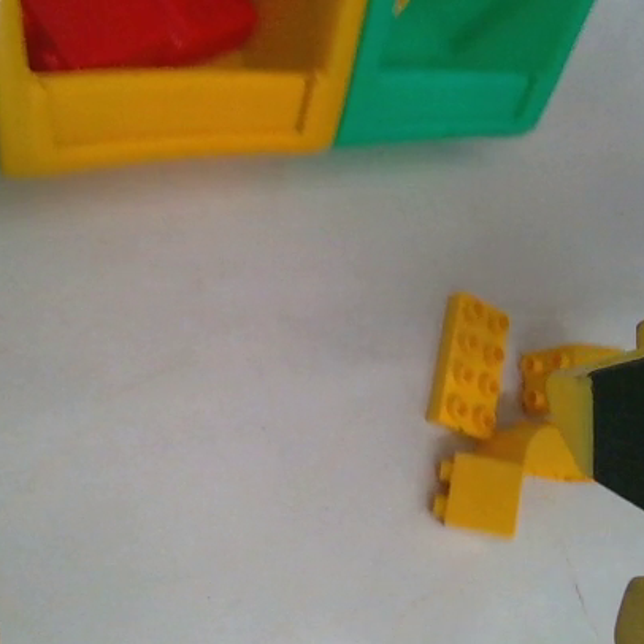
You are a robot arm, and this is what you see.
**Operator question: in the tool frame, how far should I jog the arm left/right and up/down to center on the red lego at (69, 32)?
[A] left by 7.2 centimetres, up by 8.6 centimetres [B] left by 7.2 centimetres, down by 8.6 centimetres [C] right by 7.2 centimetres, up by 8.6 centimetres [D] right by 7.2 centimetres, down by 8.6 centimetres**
[A]

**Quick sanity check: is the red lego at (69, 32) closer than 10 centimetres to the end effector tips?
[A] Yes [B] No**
[B]

